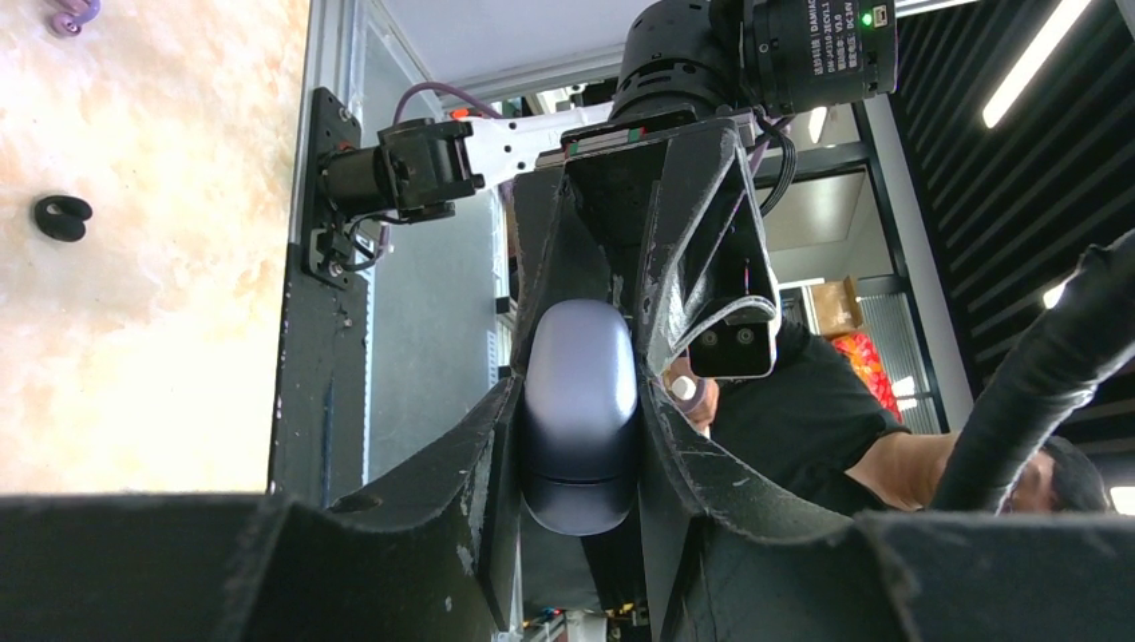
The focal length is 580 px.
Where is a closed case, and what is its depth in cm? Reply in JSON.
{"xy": [578, 416], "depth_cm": 11.9}
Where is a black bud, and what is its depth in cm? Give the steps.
Position in the image: (62, 214)
Endpoints: (62, 195), (62, 241)
Span in pixels = 241 - 195 = 46 px
Real span ~ 2.5 cm
Distance = focal length * real span / span in pixels = 580 * 2.5 / 46 = 31.5 cm
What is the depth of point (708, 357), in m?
0.296
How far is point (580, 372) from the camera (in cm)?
12.5
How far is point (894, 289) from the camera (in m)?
4.151
